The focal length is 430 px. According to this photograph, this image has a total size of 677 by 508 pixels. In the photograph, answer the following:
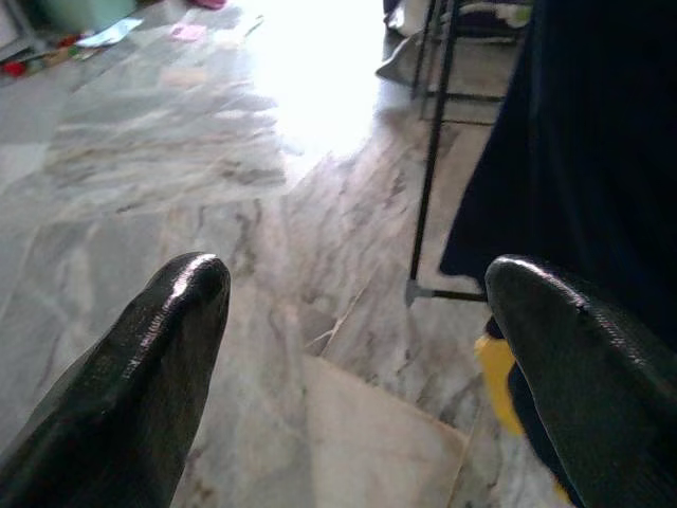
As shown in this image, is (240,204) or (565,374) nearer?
(565,374)

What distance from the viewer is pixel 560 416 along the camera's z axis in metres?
0.077

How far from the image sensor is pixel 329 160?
119.4cm

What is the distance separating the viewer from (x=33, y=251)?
96.8 centimetres

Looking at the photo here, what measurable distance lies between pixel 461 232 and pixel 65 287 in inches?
34.04

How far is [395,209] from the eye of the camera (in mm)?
1086

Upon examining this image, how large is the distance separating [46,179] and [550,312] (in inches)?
52.61

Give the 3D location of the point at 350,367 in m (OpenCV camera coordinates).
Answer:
(0.011, 0.216, 0.823)

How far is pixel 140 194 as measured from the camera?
1.092m

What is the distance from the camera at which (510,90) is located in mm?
323

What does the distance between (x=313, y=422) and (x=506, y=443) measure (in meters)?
0.337

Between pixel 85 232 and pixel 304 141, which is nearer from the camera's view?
pixel 85 232

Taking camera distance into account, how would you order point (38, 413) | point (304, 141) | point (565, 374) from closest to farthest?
point (38, 413), point (565, 374), point (304, 141)

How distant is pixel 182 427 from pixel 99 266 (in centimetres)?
101.2

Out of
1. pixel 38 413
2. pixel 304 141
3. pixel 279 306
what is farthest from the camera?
pixel 304 141

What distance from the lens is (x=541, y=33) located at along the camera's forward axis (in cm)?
27.2

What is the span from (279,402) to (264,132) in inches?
31.53

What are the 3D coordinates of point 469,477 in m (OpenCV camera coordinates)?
(0.206, 0.369, 0.712)

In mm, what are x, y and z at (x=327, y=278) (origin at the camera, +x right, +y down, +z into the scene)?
(-38, 53, 947)

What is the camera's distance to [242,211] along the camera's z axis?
1.065m

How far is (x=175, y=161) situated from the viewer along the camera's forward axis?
46.28 inches

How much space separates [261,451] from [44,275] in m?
0.620

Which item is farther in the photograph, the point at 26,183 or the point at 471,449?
the point at 26,183
